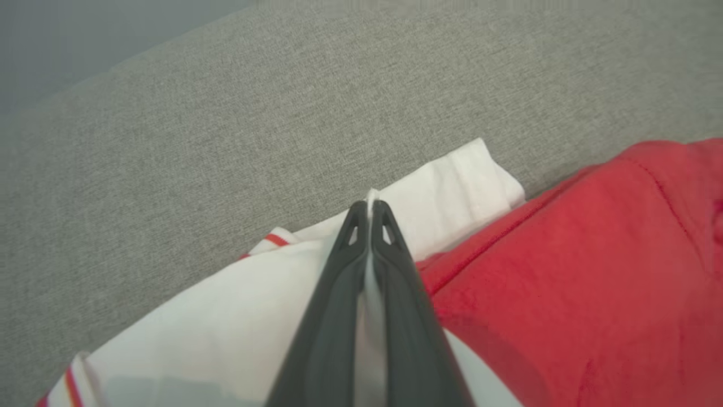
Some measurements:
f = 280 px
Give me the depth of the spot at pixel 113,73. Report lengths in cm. 17.5 centimeters.
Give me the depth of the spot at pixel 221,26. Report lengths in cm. 18.1 centimeters.
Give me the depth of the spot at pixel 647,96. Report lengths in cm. 14.6 centimeters.
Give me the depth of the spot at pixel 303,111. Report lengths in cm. 15.1 centimeters.
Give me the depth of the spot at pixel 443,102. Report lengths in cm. 14.8 centimeters.
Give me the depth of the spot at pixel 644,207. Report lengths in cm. 9.5 centimeters.
